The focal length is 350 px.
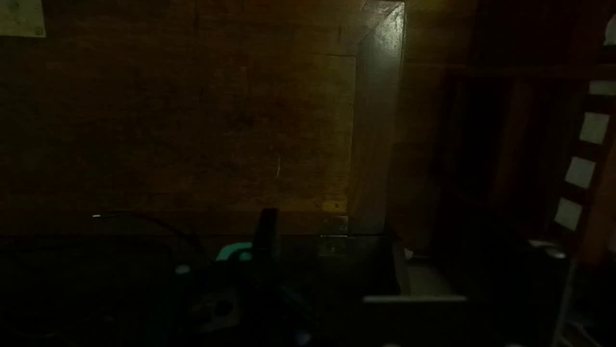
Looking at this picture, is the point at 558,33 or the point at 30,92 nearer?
the point at 30,92

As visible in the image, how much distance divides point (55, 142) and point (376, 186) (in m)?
0.444

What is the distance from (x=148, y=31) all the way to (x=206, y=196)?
0.227m

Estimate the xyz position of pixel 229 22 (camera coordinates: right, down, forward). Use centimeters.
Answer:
(-10.1, -19.3, 44.9)

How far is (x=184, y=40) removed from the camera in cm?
45.0

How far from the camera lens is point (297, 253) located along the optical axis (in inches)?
21.30

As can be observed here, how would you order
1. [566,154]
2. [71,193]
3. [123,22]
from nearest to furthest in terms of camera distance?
[123,22]
[71,193]
[566,154]

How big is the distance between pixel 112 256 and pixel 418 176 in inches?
40.46

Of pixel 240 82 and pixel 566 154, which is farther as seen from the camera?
pixel 566 154

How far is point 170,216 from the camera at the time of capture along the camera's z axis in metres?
0.511

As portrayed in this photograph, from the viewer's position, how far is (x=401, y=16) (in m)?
0.461

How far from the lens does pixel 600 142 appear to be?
0.648 m

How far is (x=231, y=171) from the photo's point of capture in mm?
501

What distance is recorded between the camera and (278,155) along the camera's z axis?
0.500m

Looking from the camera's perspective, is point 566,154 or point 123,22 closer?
point 123,22

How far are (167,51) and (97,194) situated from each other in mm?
221

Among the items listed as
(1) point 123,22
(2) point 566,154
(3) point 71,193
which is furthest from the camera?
(2) point 566,154

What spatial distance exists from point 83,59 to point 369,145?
0.390 meters

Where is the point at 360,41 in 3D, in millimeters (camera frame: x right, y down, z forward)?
(67, -176, 466)

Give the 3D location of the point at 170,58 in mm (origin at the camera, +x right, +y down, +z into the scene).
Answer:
(-179, -151, 455)

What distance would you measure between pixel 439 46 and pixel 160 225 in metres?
1.042

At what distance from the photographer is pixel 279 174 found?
50.8 cm

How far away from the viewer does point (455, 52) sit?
3.848ft
